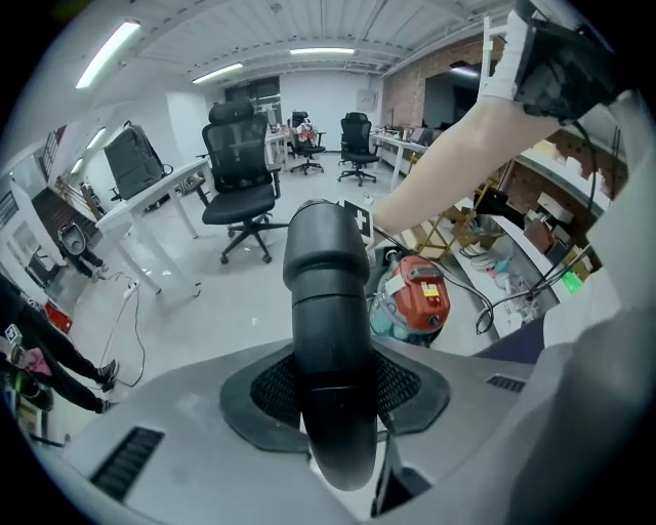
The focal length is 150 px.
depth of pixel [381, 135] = 240.3 centimetres
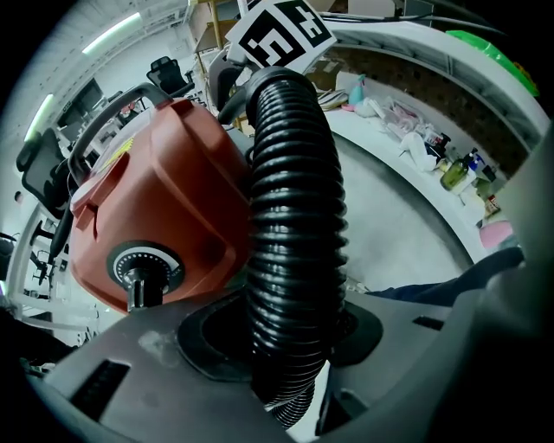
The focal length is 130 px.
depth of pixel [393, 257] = 38.8 centimetres
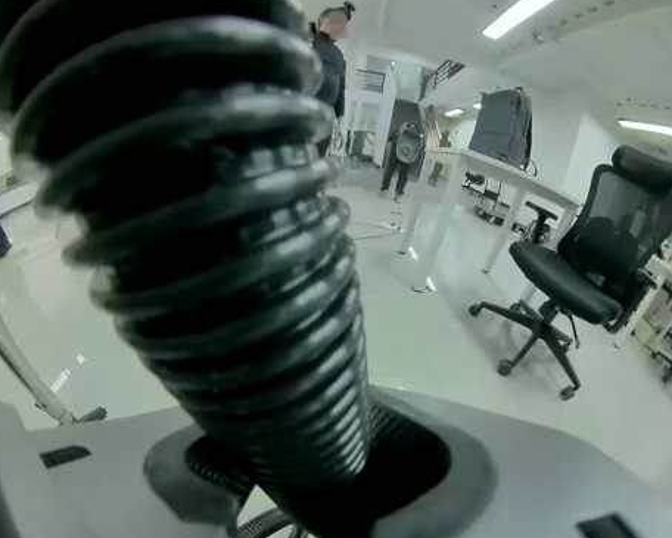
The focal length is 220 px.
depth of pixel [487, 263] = 165.3 centimetres
